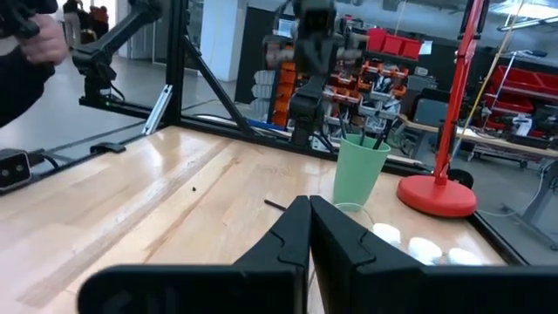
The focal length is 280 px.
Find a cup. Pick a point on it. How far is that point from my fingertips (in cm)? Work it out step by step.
Where the fingertips would meet: pixel (307, 207), depth ≈ 10.9 cm
Cup: pixel (361, 160), depth ≈ 47.2 cm
Ahead = object depth - fingertip depth = 47.2 - 10.9 = 36.3 cm
Right of the fingertips ≈ 12.5 cm
Down from the fingertips ≈ -1.6 cm
Total distance = √(ahead² + right² + down²) = √(36.3² + 12.5² + (-1.6)²) = 38.4 cm
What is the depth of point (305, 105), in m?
0.704
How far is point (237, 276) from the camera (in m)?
0.035
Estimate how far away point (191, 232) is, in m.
0.379
